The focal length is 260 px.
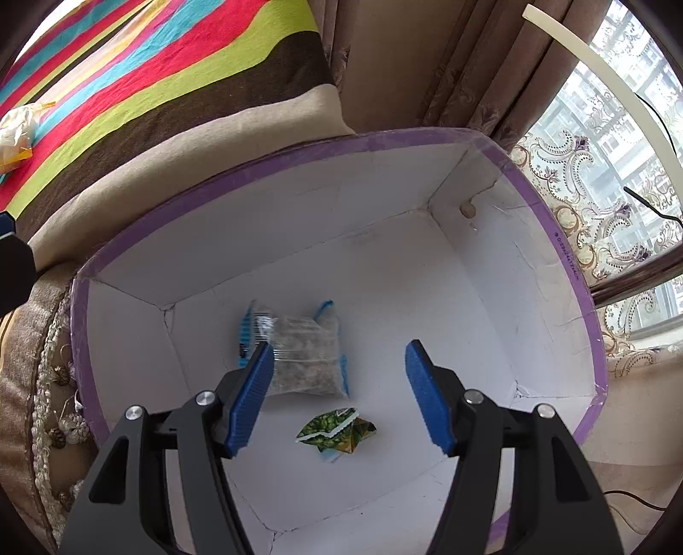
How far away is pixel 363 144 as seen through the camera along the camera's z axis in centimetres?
14.5

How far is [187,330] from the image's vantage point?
204 millimetres

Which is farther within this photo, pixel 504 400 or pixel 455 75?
pixel 455 75

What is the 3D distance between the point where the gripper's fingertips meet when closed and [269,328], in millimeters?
74

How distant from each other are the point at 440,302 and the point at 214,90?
0.253 metres

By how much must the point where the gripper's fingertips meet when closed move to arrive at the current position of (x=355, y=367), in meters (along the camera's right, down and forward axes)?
(0.011, 0.036, 0.085)

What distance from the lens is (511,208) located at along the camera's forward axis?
178 mm

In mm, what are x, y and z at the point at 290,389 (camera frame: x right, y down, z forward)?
(-36, 77, 175)

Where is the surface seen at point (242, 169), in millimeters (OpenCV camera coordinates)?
(-52, -59, 122)

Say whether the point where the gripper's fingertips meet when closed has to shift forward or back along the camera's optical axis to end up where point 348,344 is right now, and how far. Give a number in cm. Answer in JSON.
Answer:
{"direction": "forward", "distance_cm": 9.0}

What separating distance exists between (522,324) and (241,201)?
0.836ft

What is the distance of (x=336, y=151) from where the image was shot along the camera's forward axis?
143 mm

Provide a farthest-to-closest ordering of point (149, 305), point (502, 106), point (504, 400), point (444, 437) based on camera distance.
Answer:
point (502, 106) → point (504, 400) → point (149, 305) → point (444, 437)

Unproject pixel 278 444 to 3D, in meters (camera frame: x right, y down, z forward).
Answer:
(-0.052, 0.137, 0.186)

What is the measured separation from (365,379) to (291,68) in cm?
23.3

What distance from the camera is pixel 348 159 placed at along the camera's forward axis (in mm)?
153

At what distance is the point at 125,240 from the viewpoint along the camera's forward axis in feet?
0.357

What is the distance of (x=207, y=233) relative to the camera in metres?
0.152

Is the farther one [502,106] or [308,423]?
[502,106]

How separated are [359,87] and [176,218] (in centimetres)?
65.1

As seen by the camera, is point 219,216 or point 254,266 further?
point 254,266

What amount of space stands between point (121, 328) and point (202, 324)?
8.2cm

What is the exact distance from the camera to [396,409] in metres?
0.207

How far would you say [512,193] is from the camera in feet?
0.556

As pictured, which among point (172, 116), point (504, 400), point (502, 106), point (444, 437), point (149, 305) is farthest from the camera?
point (502, 106)

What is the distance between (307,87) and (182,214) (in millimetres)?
98

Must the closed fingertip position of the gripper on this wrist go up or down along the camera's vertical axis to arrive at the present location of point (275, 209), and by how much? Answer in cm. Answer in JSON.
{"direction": "up", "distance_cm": 8.5}
